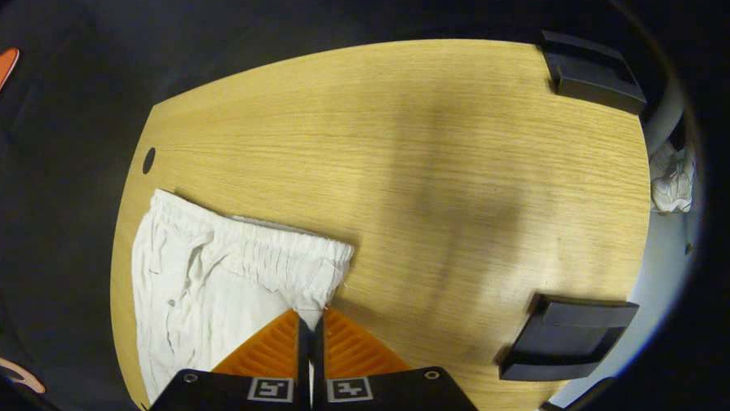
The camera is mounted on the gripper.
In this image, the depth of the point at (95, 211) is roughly 12.8 inches.
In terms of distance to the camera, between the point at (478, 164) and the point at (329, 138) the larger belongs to the point at (329, 138).
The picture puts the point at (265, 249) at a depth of 6.9 inches.
